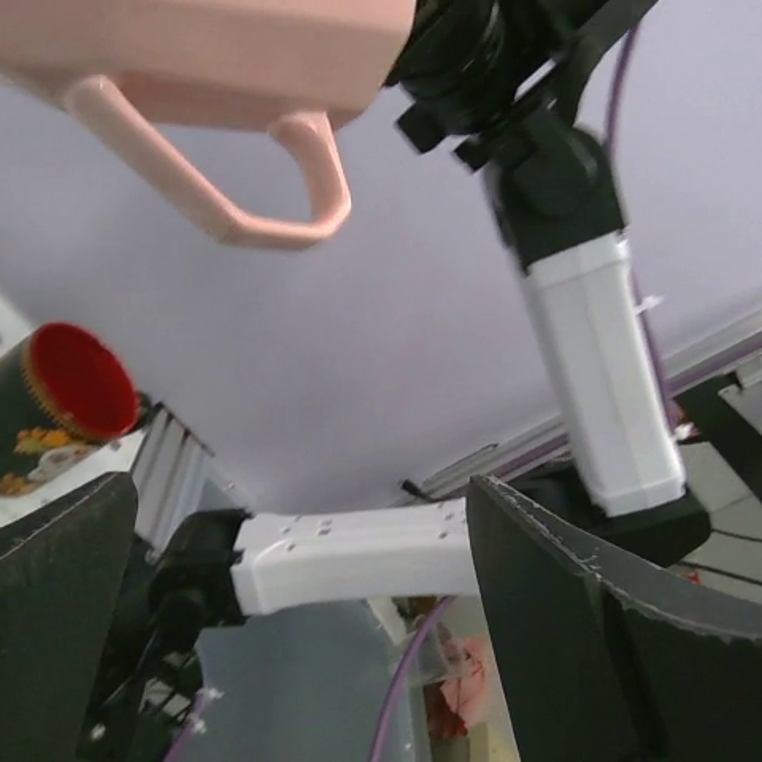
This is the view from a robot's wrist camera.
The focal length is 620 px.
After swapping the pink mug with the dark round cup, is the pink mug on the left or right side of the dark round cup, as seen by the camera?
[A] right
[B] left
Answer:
B
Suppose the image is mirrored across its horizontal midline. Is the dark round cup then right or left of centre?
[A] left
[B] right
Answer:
A
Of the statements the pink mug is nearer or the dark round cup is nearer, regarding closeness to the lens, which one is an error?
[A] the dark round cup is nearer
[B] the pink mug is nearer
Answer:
A
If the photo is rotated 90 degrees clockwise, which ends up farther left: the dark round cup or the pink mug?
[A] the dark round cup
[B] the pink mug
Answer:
A
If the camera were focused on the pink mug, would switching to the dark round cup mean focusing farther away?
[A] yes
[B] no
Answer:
A
